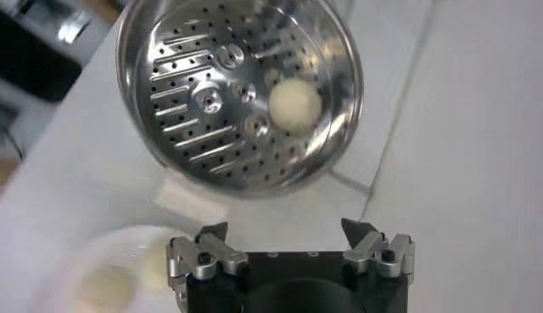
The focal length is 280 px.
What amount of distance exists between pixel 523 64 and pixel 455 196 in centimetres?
46.3

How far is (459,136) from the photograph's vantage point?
68.3 cm

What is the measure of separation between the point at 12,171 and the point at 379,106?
1.28 m

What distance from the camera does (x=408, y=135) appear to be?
2.092ft

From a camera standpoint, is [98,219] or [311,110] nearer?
[311,110]

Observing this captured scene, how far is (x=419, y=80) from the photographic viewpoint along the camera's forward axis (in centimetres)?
66.6

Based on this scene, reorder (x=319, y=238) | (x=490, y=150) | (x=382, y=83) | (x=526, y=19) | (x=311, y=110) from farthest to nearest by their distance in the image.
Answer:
(x=526, y=19) > (x=490, y=150) > (x=382, y=83) > (x=319, y=238) > (x=311, y=110)

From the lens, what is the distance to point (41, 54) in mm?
808

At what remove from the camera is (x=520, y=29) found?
0.79 metres

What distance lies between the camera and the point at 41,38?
2.670 ft

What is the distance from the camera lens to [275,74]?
1.345 feet

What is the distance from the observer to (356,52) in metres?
0.37

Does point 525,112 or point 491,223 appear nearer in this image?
point 491,223

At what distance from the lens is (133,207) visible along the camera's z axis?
1.533 ft

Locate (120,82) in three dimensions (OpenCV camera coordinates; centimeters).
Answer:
(-15.3, -7.8, 27.6)

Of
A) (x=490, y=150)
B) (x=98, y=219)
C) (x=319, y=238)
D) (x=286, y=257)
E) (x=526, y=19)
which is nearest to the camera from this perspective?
(x=286, y=257)

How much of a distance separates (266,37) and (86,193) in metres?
0.38

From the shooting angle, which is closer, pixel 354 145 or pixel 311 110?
pixel 311 110

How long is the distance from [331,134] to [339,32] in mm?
137

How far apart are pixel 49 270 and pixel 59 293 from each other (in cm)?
3.9

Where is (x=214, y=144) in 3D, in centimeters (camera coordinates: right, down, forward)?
(-8.0, -2.3, 37.4)

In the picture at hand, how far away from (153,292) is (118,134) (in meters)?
0.27

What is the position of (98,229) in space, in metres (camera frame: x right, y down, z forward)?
(-0.283, 0.109, 0.449)
